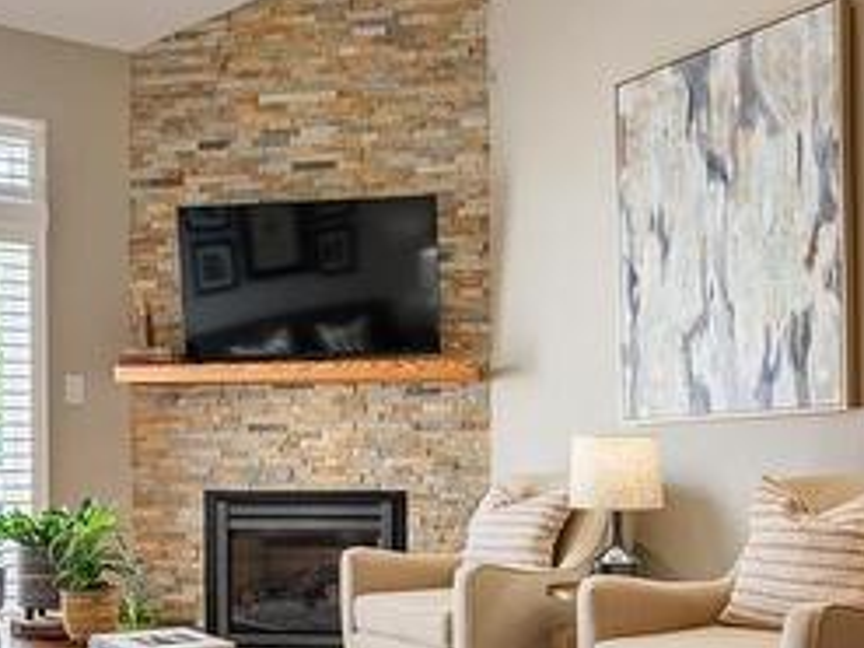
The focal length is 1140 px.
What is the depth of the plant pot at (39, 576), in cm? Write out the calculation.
Edge pixels: (36, 546), (39, 615)
Actual size ≈ 18.9 cm
Size in pixels = √((39 - 36)² + (615 - 546)²) = 69 px
Depth = focal length · actual size / size in pixels = 1140 · 18.9 / 69 = 312.3 cm
